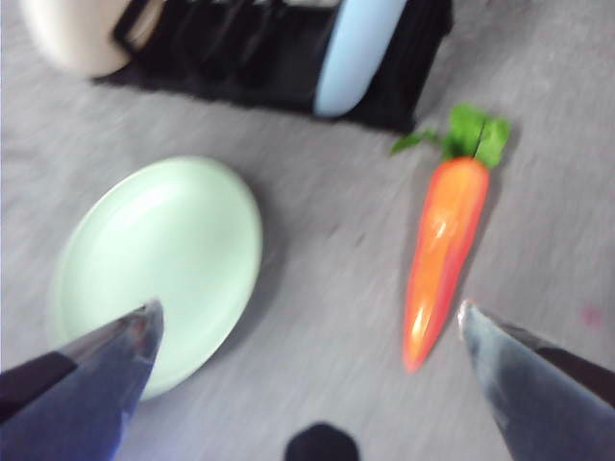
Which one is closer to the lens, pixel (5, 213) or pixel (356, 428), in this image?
Pixel (356, 428).

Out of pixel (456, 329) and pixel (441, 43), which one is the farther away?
Pixel (441, 43).

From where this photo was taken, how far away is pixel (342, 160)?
370 mm.

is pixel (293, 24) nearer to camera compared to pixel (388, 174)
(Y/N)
N.

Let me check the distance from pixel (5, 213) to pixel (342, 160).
386 mm.

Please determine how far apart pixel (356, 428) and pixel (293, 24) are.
370 mm.

